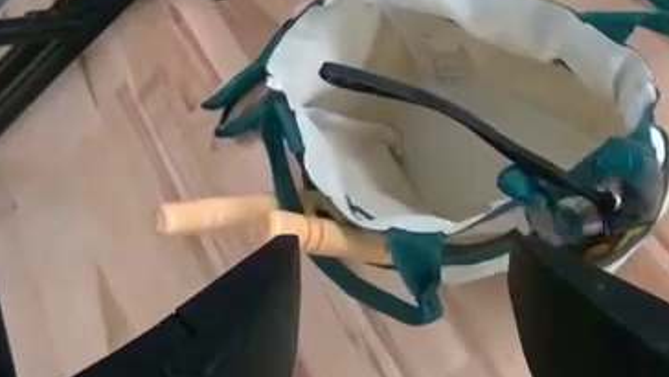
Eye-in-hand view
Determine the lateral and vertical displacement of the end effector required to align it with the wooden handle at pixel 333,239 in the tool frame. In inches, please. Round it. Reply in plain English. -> To line the gripper up with the wooden handle at pixel 333,239 in its own frame, it should move 1 in left and 3 in down.
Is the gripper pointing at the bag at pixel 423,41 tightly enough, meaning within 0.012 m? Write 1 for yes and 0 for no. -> 0
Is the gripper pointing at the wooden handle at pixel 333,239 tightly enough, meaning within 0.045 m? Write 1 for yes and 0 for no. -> 0
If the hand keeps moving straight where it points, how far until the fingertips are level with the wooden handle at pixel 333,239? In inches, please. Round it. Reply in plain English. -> The approach-axis offset between the TCP and the wooden handle at pixel 333,239 is 6 in.
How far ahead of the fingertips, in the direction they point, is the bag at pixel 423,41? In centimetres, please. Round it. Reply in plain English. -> Along the tool axis, the bag at pixel 423,41 sits beyond the tool tip by 24 cm.
